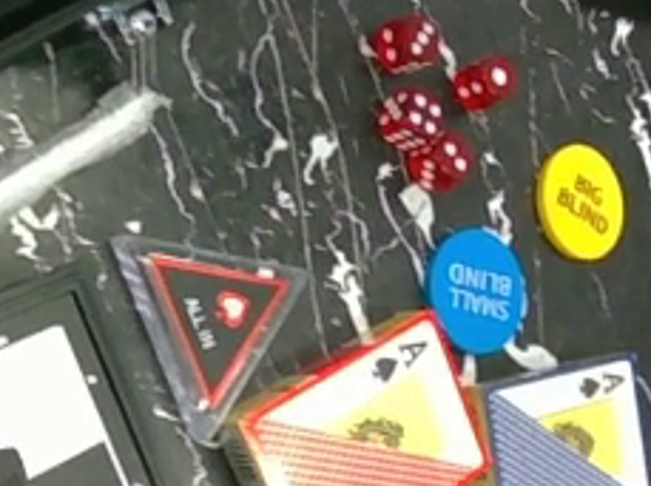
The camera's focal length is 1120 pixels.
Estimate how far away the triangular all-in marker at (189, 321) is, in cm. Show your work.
Actual size ≈ 5.1 cm
Opposite edges: (128, 286), (261, 362)
Apparent size = √((261 - 128)² + (362 - 286)²) = 153 px
Depth = focal length × actual size / apparent size = 1120 × 5.1 / 153 = 37.3 cm
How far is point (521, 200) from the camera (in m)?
0.471
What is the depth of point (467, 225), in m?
0.450
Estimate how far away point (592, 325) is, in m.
0.493
